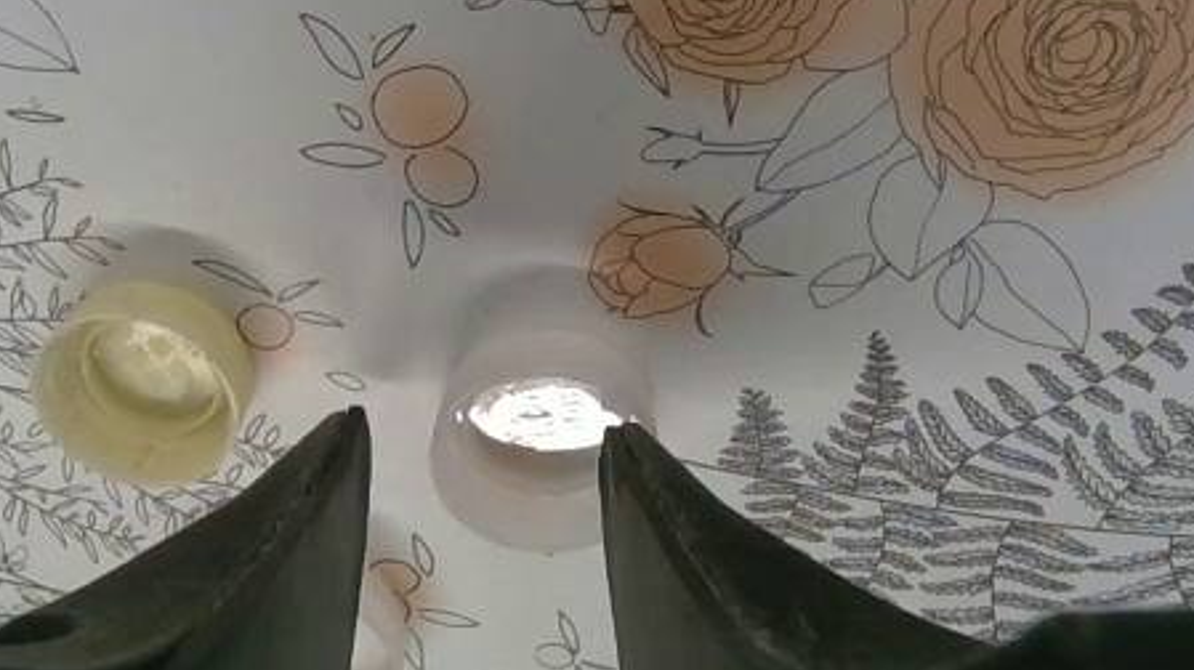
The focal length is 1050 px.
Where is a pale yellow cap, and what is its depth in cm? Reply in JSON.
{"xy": [144, 381], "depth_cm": 16.1}
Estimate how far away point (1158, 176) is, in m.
0.13
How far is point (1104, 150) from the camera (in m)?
0.13
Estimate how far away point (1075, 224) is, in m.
0.14
